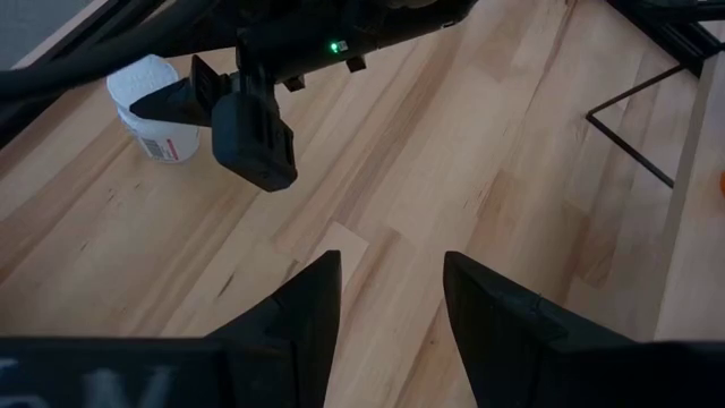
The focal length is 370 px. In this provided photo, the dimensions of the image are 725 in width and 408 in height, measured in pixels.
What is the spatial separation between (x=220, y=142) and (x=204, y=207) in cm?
17.4

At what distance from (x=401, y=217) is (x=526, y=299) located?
308 millimetres

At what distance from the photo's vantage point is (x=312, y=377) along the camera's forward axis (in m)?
0.07

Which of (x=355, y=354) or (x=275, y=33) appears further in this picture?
(x=355, y=354)

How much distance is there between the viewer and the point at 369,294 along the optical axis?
35.4cm

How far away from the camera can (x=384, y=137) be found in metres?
0.40

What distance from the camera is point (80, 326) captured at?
0.28 metres

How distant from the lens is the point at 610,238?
464mm

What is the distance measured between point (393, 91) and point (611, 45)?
386 millimetres

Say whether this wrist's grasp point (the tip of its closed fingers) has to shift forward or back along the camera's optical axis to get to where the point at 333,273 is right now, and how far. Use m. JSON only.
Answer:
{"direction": "back", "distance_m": 0.021}

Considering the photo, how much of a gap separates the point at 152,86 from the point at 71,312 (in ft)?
0.60

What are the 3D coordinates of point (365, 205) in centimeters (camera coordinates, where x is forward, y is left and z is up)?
(37.2, 0.0, 0.2)

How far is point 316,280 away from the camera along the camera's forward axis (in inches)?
3.24

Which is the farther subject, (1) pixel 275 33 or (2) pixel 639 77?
(2) pixel 639 77

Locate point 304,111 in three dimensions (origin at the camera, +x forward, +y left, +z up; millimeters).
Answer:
(374, 62, 98)

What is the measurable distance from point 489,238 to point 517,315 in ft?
1.18

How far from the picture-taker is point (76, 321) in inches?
10.94

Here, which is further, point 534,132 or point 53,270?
point 534,132

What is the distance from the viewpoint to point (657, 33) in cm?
57.9

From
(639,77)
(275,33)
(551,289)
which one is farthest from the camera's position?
(639,77)

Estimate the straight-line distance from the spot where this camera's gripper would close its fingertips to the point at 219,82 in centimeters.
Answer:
16.5

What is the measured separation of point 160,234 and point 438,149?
0.29m

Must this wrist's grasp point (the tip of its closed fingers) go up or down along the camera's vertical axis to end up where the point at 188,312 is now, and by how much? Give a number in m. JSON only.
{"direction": "down", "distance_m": 0.068}

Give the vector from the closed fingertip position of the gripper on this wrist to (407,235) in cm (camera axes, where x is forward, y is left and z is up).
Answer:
(26.9, -3.3, -1.0)

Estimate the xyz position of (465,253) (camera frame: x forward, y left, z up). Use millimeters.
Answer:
(395, -108, -49)

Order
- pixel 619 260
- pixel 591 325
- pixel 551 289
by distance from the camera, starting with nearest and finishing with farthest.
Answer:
pixel 591 325
pixel 551 289
pixel 619 260

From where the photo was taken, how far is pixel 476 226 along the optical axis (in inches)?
16.03
